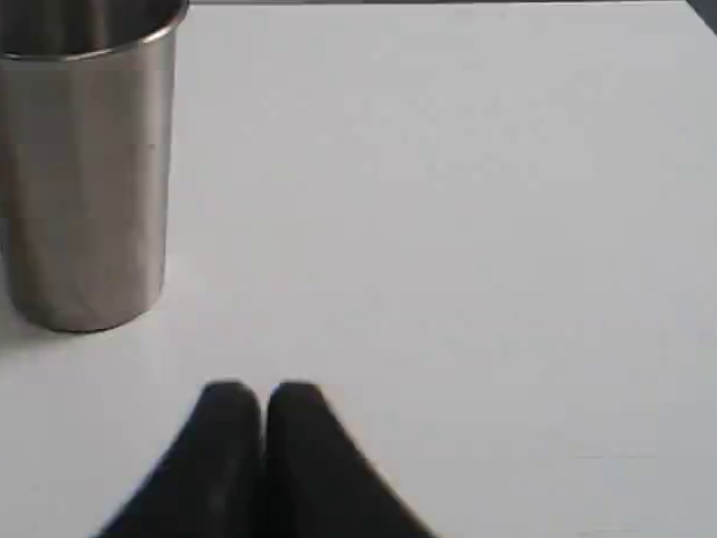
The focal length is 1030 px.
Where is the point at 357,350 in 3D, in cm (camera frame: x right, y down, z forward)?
(-0.1, 3.2, 40.4)

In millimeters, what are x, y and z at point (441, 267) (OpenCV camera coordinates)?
(36, -1, 456)

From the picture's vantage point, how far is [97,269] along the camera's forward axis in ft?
1.239

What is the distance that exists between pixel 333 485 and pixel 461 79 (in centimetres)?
54.2

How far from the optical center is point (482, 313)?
1.415 ft

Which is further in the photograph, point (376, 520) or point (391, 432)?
point (391, 432)

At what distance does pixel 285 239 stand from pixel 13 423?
0.506 feet

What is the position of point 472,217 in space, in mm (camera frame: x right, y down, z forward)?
(53, -24, 492)

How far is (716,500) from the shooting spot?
0.362 meters

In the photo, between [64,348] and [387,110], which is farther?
[387,110]

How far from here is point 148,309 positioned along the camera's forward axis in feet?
1.344

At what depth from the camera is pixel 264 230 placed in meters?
0.465

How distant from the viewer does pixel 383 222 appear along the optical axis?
48.0cm

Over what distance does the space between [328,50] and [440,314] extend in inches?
10.16

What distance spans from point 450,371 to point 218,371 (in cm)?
8.8

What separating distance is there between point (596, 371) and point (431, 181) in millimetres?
144

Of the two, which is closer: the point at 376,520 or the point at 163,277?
the point at 376,520

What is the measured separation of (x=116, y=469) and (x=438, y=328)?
144 mm

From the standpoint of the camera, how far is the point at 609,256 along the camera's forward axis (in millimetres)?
476

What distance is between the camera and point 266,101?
568 millimetres

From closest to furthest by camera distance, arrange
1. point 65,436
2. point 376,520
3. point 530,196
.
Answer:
point 376,520
point 65,436
point 530,196

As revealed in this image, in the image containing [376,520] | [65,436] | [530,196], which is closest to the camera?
[376,520]

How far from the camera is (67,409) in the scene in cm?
36.1
